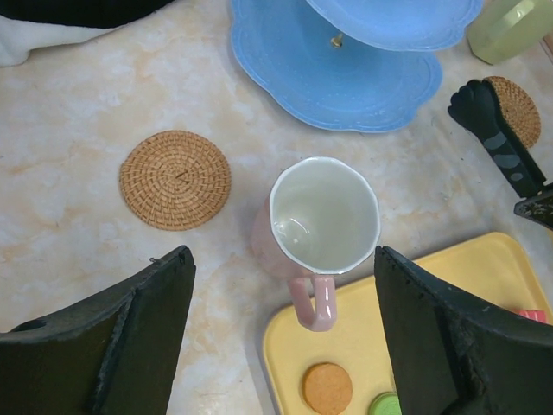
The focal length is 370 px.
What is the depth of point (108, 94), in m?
0.358
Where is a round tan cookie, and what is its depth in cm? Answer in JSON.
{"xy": [327, 380], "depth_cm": 32.1}
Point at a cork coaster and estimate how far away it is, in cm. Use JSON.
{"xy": [174, 170], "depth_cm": 34.7}
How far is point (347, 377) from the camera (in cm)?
32.7
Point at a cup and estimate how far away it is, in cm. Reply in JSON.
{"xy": [316, 228], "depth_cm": 35.3}
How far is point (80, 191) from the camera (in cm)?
32.6
